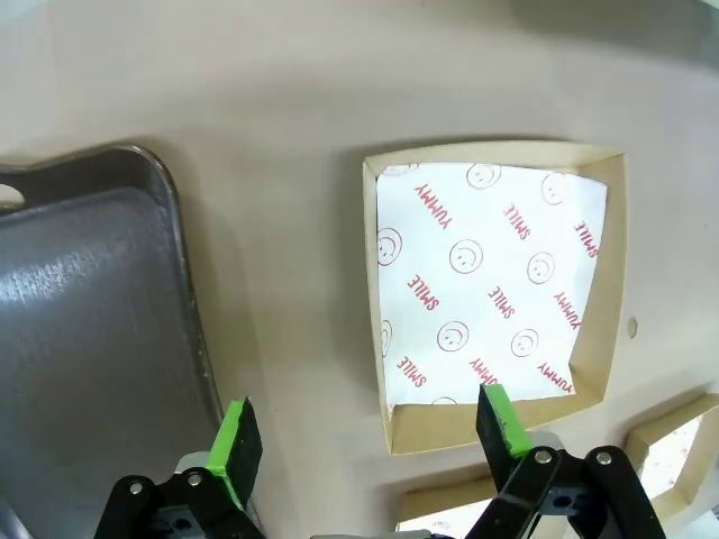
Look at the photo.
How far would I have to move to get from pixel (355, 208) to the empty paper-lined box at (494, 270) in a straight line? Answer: 0.08 meters
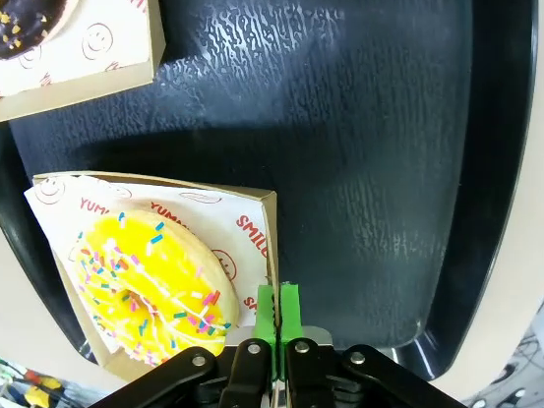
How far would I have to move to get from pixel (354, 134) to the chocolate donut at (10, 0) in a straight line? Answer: 0.16 meters
